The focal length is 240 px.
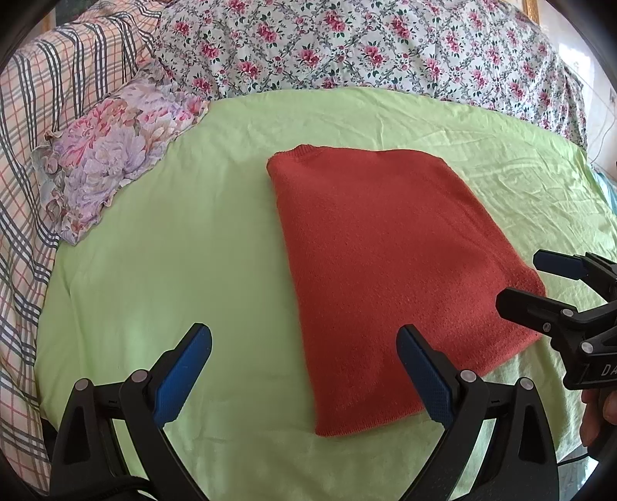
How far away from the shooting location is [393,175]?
0.272 metres

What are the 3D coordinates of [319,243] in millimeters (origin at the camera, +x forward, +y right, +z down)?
(206, 13, -14)

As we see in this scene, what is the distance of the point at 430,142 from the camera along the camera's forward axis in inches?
14.68

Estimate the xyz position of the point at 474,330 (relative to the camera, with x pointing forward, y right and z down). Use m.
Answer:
(0.155, 0.141, 0.058)

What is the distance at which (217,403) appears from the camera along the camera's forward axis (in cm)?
17.0

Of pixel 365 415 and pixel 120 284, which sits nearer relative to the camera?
pixel 365 415

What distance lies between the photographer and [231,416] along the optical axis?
0.163m

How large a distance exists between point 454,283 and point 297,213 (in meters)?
0.165

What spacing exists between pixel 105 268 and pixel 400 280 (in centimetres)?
39.3

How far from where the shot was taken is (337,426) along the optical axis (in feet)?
0.460

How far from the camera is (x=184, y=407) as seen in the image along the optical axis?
0.165 m

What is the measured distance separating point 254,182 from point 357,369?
292mm

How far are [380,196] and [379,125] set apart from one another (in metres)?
0.255

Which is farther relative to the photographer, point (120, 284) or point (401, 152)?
point (401, 152)

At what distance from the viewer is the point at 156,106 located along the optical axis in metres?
0.406

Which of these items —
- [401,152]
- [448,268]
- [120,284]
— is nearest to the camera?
[448,268]

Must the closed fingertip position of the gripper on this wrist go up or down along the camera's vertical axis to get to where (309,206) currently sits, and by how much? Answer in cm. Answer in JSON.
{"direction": "up", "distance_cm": 8.9}

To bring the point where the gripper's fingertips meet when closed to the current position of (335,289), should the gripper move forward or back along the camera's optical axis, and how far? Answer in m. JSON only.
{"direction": "forward", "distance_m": 0.051}

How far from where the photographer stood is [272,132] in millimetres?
416

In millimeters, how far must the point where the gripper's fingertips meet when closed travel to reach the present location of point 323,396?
69

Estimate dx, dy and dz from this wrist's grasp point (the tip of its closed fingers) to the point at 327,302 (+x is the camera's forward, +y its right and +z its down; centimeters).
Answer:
(4.9, 1.8, -0.2)

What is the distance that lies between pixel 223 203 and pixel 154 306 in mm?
172

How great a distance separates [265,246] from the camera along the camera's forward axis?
27.0 centimetres

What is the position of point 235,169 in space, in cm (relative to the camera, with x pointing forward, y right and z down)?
(36.7, -11.5, -15.1)

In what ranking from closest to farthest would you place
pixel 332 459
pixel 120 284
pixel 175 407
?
1. pixel 175 407
2. pixel 332 459
3. pixel 120 284

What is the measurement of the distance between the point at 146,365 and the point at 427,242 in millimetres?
304
